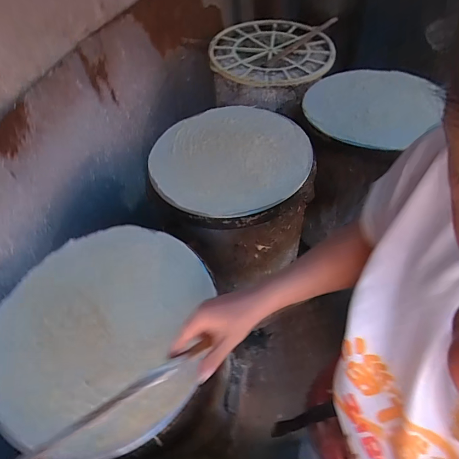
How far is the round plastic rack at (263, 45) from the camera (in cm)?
110.9
